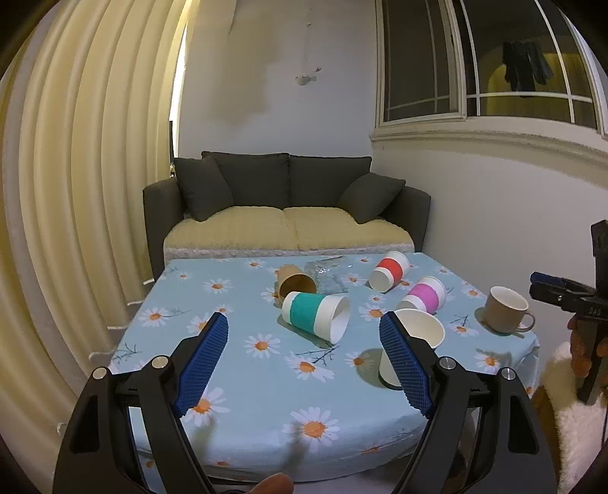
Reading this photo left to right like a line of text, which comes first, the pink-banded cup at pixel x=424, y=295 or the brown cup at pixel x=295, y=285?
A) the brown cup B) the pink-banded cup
A)
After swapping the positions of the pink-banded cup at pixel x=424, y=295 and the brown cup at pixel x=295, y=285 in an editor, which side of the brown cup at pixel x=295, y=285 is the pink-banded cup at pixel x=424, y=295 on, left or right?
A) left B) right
A)
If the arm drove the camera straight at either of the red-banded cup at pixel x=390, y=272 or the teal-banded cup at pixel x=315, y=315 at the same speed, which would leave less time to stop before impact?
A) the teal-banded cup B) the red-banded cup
A)
